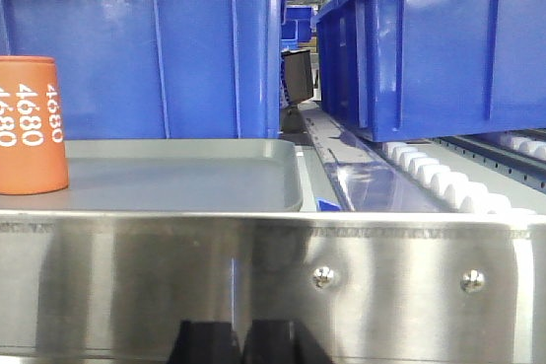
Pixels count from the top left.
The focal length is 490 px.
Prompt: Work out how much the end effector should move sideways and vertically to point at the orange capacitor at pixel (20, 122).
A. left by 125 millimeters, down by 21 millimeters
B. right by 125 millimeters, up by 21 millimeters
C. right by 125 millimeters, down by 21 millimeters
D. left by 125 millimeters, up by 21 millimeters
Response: D. left by 125 millimeters, up by 21 millimeters

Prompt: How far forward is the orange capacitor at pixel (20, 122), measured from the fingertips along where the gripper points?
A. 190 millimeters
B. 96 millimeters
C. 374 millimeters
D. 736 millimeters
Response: A. 190 millimeters

